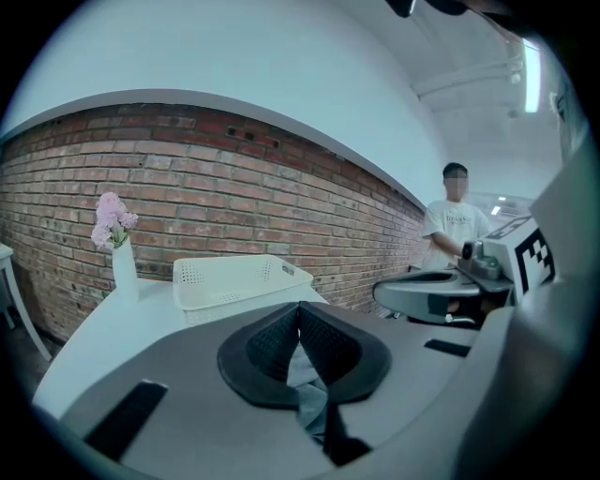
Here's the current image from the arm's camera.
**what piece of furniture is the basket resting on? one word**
Table

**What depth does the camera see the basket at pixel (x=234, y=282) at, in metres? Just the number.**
0.475

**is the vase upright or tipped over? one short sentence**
The vase is upright.

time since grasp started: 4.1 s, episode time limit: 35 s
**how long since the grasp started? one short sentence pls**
The grasp started 4.1 s ago.

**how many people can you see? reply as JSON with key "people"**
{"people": 1}

